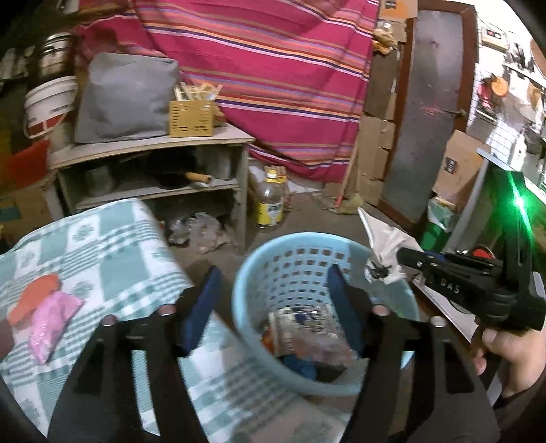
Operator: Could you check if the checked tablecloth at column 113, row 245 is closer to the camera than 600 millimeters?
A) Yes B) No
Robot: A
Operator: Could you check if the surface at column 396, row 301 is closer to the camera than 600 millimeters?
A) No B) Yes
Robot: B
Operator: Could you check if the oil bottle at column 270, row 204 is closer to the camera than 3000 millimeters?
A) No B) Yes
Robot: B
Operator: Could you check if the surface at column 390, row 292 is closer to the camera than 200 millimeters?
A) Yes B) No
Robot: B
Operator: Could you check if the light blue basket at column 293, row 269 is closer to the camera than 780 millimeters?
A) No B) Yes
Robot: B
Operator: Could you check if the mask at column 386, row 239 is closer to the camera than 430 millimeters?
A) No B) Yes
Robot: B
